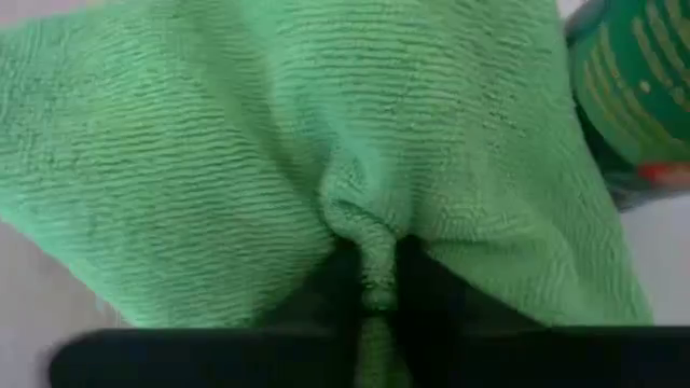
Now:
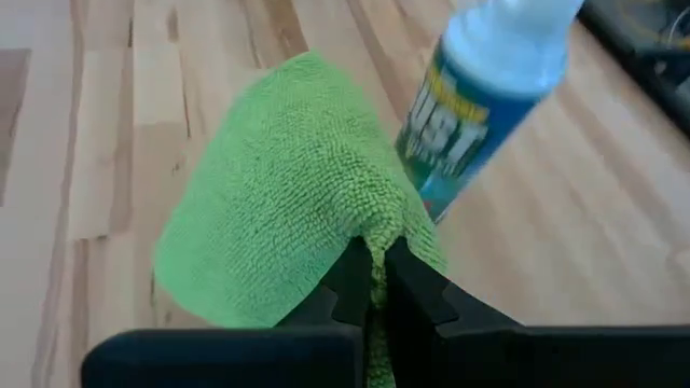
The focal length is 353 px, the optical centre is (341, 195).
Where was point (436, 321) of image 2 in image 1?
on the gripper
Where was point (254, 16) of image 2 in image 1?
out of view
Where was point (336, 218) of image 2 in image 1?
moved
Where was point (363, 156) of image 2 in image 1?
moved
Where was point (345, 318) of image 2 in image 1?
on the gripper
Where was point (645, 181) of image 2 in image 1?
out of view
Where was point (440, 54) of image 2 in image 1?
out of view
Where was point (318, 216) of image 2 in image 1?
moved
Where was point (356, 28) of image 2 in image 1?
out of view
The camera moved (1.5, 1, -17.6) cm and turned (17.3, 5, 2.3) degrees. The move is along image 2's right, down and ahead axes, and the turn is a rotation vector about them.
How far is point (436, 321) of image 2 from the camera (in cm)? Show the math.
In image 1: it moves with the camera, so can't triangulate
Depth: about 5.9 cm
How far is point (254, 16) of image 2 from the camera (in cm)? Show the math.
In image 1: out of view, so can't triangulate
Depth: about 39.9 cm
